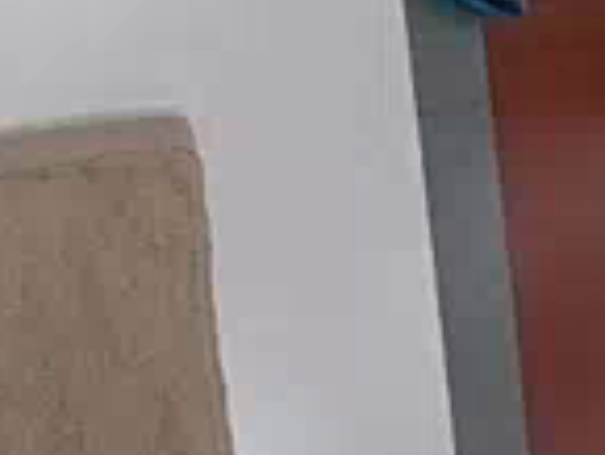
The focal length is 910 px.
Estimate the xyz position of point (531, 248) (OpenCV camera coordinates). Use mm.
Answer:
(559, 51, 2353)

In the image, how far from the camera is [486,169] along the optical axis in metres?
2.175

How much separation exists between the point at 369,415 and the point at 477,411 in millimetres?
1723

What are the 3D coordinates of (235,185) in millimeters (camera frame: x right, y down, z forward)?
(-32, -20, 424)

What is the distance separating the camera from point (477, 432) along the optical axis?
2.154 meters

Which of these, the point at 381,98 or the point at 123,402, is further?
the point at 381,98

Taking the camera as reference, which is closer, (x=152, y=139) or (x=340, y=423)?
(x=152, y=139)

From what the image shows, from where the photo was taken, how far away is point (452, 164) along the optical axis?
6.785ft

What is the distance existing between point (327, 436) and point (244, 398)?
0.216 feet

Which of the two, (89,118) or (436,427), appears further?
(436,427)

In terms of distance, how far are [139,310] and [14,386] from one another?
66 mm

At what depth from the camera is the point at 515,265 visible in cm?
229.1

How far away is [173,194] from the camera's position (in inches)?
15.23

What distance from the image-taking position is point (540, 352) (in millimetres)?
2391

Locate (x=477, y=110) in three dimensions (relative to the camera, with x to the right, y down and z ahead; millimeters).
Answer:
(393, -270, 2151)

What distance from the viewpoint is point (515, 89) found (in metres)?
2.290

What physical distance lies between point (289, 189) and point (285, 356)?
0.082 m

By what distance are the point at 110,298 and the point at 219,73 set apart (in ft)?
0.399

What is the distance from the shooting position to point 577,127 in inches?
100.65

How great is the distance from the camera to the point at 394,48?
0.510 meters

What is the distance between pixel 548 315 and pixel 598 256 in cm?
33.2
